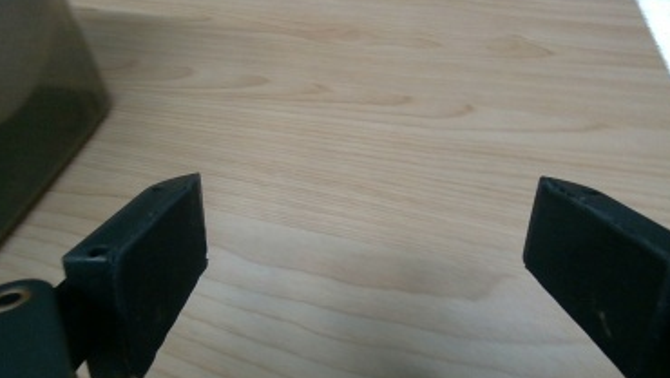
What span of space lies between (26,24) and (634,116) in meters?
0.290

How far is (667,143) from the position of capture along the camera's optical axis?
0.626ft

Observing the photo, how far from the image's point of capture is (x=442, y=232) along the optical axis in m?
0.165

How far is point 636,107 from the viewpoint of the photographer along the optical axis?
0.207m

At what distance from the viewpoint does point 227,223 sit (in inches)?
6.72

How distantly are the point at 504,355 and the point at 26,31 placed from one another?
0.228 metres

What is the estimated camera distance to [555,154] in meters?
0.189

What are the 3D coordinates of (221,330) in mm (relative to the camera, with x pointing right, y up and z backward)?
(-41, -51, -142)

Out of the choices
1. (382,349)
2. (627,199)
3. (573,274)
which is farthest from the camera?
(627,199)

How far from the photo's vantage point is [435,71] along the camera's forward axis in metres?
0.232

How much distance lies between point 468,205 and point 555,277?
0.088m

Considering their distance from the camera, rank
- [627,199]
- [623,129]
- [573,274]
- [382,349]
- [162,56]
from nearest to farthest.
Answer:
[573,274]
[382,349]
[627,199]
[623,129]
[162,56]

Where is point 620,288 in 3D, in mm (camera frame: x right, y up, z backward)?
(50, -18, -71)

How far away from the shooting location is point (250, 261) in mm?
159

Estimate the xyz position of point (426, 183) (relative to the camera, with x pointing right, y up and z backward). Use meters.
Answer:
(0.042, 0.003, -0.181)

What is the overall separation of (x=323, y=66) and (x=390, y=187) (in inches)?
3.95

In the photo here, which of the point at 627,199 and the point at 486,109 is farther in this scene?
the point at 486,109

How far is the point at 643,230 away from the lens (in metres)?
0.069

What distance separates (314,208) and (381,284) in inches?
1.76

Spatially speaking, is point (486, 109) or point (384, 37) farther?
point (384, 37)

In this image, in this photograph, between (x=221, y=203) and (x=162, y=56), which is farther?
(x=162, y=56)

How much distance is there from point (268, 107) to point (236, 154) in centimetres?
3.7

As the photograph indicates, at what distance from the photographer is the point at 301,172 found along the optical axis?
187 mm
